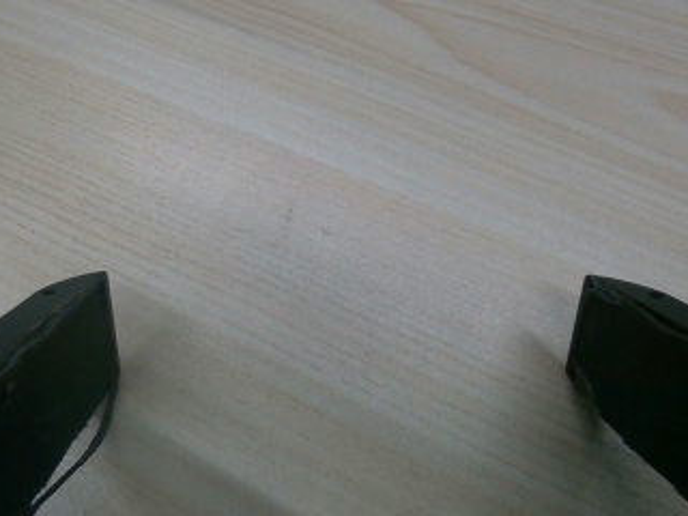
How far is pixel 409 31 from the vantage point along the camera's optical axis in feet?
0.49

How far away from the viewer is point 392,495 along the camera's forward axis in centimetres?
8.8

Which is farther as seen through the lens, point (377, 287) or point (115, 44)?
point (115, 44)

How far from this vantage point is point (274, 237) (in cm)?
11.1

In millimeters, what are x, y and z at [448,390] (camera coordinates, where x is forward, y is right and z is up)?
(99, 21, -27)

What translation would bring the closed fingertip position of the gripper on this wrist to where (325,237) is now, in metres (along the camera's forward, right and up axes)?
(0.000, -0.003, 0.011)

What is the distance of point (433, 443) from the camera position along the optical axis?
9.3 cm

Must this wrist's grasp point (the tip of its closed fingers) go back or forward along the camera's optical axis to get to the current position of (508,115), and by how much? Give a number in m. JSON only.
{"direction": "forward", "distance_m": 0.023}

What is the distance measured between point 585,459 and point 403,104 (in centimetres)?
9.6

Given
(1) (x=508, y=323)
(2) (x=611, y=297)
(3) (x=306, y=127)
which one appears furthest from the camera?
(3) (x=306, y=127)

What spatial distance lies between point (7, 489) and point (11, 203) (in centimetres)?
8.1

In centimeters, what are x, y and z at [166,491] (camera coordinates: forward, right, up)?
(8.4, -3.3, -4.4)

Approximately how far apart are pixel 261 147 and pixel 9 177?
0.07 metres

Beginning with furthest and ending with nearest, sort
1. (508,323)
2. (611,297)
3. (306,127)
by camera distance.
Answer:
(306,127) > (508,323) > (611,297)

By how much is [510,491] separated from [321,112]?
0.330 ft

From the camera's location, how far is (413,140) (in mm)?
128

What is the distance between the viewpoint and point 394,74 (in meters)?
0.14

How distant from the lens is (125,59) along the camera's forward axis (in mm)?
134

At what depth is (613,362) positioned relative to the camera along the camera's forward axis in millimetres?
79

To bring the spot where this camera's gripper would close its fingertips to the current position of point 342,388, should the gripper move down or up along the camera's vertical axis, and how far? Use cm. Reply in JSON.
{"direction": "down", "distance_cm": 2.0}

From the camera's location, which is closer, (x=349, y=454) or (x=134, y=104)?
(x=349, y=454)

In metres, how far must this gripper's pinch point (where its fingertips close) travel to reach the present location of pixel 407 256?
0.02

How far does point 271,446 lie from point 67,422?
39 mm

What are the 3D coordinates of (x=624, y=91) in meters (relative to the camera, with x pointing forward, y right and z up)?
(0.144, 0.081, 0.049)

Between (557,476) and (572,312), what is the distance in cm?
3.5

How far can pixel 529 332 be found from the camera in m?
0.11

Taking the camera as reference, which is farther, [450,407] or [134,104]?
[134,104]
